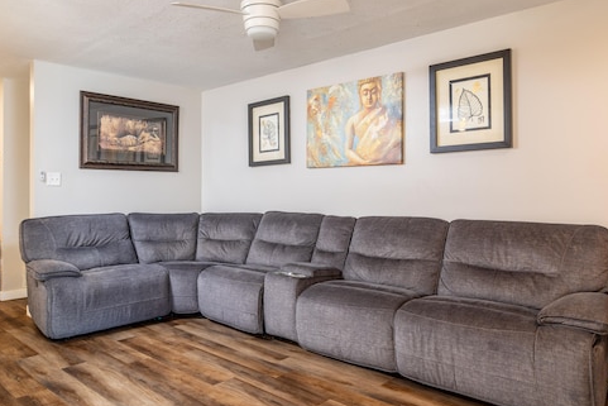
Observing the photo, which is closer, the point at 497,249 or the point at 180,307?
the point at 497,249

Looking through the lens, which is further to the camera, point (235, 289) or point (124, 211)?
point (124, 211)

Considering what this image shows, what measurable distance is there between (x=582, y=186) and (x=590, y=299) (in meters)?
0.86

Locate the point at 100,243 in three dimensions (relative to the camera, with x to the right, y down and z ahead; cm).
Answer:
(-196, 39, 410)

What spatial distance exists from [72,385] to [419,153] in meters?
2.96

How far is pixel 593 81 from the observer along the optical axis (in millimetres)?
2903

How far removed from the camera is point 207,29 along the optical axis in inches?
129

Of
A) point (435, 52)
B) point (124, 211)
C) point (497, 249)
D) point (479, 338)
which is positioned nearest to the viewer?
point (479, 338)

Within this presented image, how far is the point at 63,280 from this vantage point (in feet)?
11.1

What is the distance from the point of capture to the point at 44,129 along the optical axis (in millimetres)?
4034

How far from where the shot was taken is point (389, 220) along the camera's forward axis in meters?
3.51

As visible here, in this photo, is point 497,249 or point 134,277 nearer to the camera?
point 497,249

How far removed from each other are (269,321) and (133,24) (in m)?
2.49

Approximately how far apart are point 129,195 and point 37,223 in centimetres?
112

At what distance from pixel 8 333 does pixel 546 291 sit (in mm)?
4000

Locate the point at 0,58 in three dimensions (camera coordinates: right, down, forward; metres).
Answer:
(-2.84, -1.35, 3.86)

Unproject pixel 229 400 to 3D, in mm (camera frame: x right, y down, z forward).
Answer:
(-421, 1098, 2471)

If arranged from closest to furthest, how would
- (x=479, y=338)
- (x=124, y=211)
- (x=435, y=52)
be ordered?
(x=479, y=338) < (x=435, y=52) < (x=124, y=211)

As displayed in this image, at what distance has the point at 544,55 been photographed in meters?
3.06

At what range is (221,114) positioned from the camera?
5.23 m

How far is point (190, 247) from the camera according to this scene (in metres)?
4.59

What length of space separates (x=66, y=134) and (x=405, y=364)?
369 cm

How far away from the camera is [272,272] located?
353 cm
